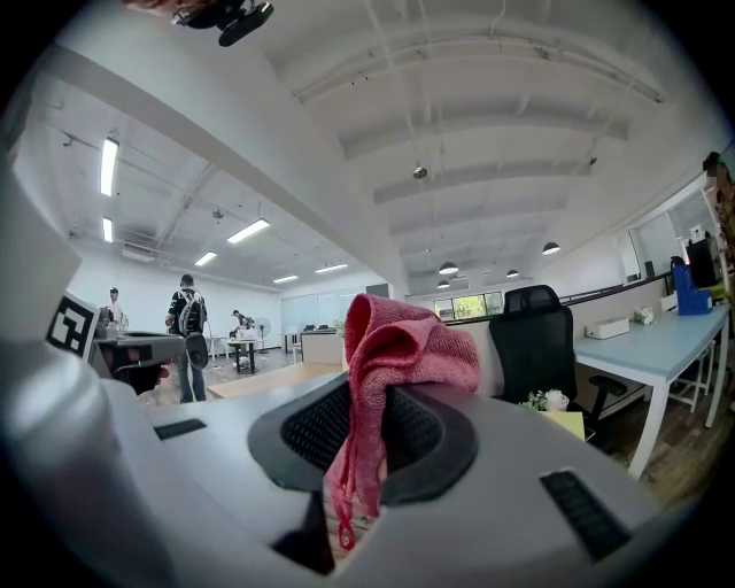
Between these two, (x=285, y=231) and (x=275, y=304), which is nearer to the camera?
(x=285, y=231)

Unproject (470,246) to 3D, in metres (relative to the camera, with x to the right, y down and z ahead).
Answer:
(3.583, -1.518, 5.596)

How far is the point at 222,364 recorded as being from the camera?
3.618m

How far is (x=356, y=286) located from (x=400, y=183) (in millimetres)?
3584

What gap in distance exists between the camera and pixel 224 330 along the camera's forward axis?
4.576m

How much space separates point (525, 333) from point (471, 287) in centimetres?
603.3

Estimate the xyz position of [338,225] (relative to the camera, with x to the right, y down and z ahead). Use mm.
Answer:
(-383, -781, 2056)

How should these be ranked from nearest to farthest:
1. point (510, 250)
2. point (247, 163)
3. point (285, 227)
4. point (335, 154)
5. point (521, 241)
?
point (247, 163)
point (335, 154)
point (285, 227)
point (521, 241)
point (510, 250)

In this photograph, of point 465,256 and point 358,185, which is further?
point 465,256

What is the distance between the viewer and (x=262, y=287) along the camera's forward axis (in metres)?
6.140

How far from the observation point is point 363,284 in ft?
19.205

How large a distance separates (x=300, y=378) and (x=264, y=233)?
4395 mm

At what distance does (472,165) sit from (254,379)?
4.308 m

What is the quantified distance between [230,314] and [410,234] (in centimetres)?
626.3

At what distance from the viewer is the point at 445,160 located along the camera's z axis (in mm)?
2550

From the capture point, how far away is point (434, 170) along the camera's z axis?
2814mm

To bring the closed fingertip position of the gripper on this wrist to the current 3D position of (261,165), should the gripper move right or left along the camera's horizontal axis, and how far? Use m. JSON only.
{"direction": "left", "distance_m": 0.772}

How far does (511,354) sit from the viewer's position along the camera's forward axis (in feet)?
2.517

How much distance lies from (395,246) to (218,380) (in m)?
5.579

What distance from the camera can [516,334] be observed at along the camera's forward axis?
789 mm

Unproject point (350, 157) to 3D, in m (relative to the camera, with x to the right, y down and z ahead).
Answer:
(-0.279, -1.986, 2.266)

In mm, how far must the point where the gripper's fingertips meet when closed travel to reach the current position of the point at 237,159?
1452

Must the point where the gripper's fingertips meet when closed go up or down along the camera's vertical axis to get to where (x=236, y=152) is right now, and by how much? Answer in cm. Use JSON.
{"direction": "up", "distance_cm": 93.1}

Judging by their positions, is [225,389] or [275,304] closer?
[225,389]

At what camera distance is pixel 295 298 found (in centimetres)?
651.8

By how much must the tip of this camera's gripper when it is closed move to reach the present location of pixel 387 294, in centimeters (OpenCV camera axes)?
(58.9, 12.2, 540.4)

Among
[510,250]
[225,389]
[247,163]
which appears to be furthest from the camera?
[510,250]
